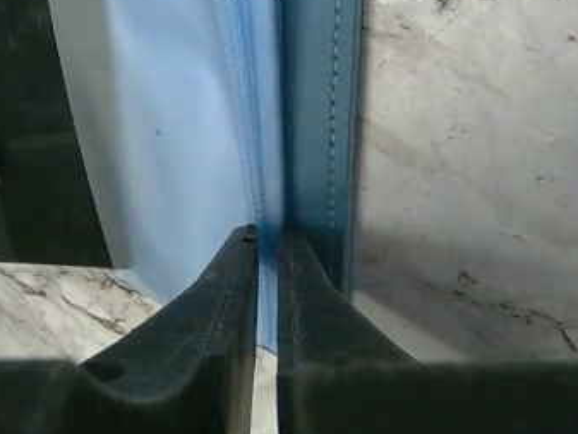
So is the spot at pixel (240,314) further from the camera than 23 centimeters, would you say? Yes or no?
no
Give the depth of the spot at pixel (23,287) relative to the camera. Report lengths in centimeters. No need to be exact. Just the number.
26
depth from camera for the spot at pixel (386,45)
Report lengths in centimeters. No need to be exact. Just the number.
12
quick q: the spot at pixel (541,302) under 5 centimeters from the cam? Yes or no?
no
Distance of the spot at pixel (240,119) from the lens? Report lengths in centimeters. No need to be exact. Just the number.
14
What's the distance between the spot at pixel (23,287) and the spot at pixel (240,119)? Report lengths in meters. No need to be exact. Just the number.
0.16
